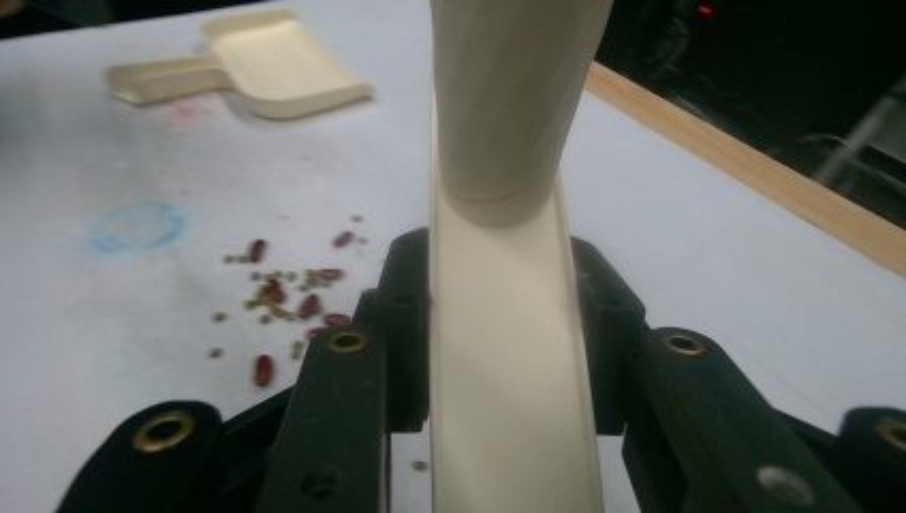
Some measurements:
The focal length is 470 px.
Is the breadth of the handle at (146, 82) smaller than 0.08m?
yes
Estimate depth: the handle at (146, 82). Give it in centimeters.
about 35.6cm
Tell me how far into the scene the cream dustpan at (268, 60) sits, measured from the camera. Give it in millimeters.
about 428mm
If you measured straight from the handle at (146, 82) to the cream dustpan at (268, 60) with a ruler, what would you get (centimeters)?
about 10.8cm
